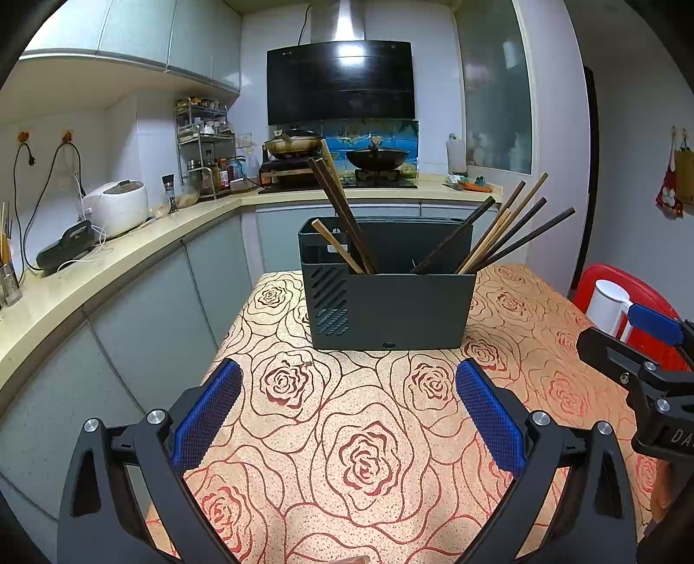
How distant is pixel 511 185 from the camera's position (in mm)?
923

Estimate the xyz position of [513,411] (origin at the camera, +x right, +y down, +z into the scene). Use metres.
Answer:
(0.055, 0.041, 0.069)

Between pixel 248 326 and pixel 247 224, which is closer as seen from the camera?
pixel 248 326

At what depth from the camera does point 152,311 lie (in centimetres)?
58.2

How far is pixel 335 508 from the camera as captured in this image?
0.547 feet

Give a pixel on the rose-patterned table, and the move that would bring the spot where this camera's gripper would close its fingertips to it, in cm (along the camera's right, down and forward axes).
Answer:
(356, 456), offset (1.0, 12.3, 8.5)

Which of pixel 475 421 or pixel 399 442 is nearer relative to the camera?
pixel 475 421

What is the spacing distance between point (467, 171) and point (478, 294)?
1.25 m

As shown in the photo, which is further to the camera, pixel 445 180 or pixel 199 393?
pixel 445 180

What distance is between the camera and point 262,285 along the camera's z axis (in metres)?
0.55

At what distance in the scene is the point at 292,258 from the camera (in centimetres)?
122.6

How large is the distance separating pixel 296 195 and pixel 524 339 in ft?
3.31

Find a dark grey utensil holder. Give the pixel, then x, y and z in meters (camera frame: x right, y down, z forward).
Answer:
(391,304), at (0.053, 0.019, 0.316)

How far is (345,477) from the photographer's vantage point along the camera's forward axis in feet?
0.64

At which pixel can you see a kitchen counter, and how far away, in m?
(130, 252), 0.498 m

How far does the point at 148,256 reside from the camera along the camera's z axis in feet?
1.82

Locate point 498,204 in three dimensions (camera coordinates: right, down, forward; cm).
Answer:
(69.1, -37.8, 103.2)

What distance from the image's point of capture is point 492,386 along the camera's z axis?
0.08 meters

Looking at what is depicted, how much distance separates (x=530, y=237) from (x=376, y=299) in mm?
194

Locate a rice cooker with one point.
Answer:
(117,206)

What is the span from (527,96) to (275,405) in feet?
3.92
